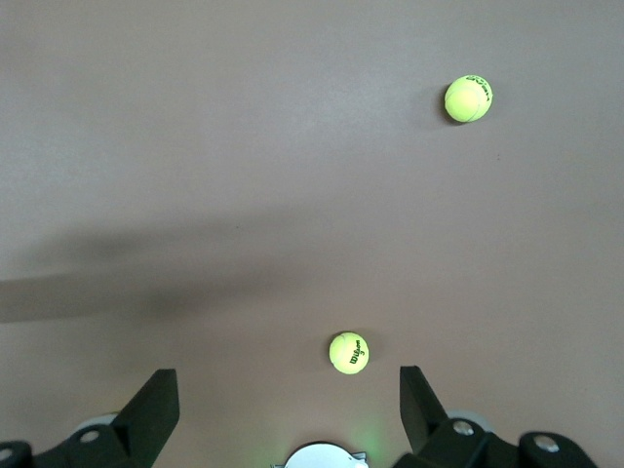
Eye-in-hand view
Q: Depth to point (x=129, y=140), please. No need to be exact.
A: Roughly 23 in.
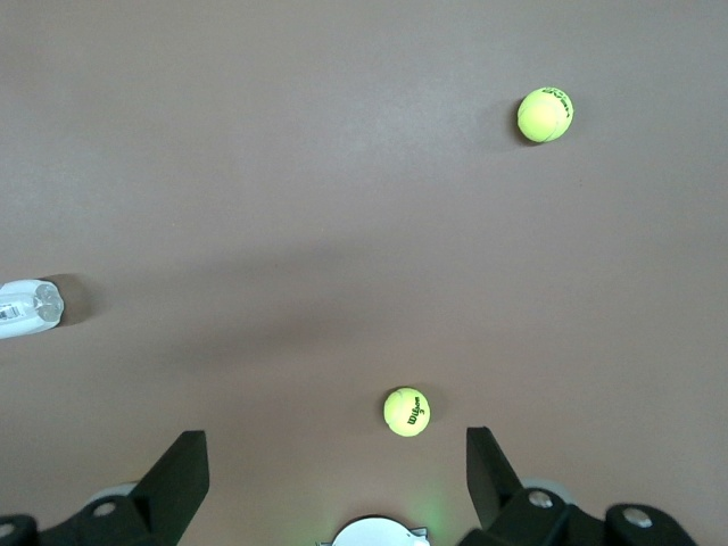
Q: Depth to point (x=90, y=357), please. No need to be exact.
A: Roughly 26 in.
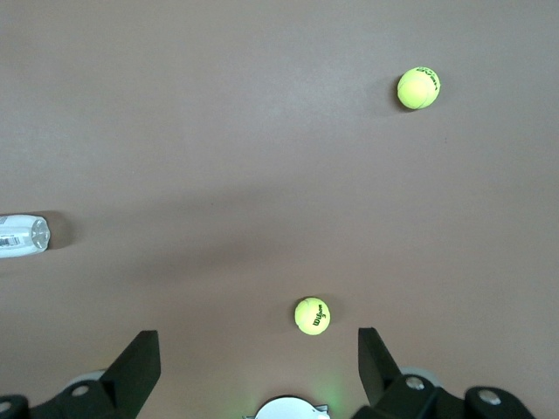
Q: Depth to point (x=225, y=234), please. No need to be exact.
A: Roughly 25 in.
